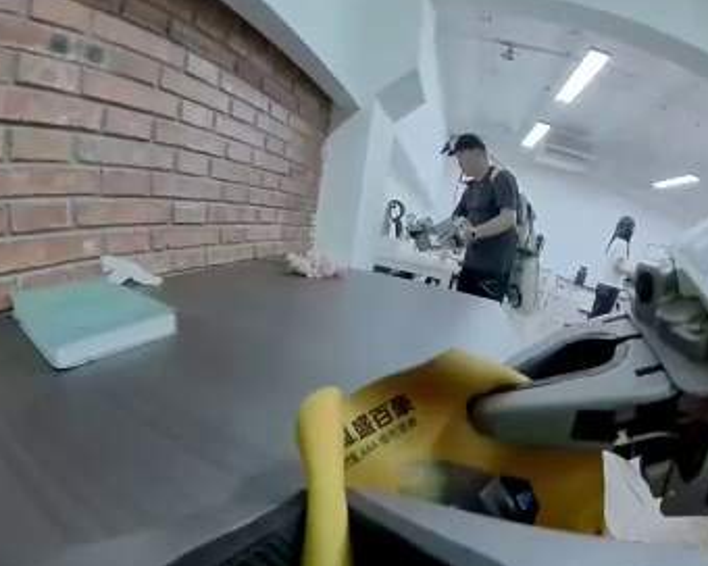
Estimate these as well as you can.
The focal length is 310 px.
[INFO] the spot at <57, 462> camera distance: 0.5 feet
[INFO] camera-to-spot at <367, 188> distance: 4.9 feet
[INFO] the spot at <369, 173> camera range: 4.9 feet
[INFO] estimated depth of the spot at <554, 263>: 17.6 feet
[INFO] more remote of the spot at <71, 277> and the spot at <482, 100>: the spot at <482, 100>
